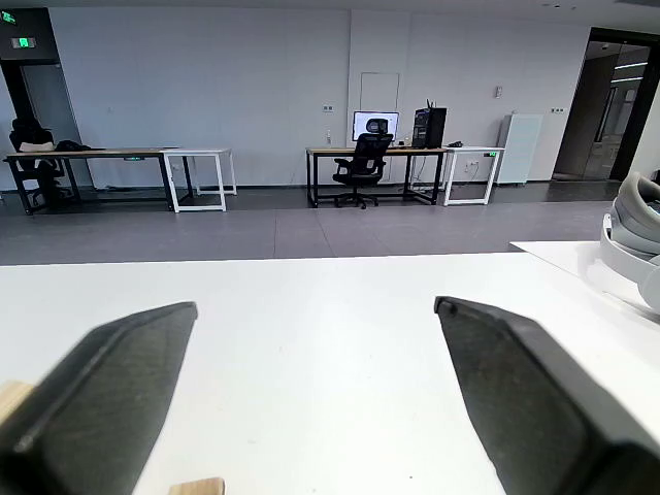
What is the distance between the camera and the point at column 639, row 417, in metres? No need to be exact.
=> 0.20 m.
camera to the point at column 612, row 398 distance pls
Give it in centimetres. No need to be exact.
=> Somewhere near 5 cm.
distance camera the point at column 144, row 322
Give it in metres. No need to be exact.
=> The point at column 144, row 322 sits about 0.07 m away.
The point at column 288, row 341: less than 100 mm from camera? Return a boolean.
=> False
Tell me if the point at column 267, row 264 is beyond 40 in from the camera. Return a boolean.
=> False
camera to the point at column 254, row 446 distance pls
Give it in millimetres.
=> About 179 mm.
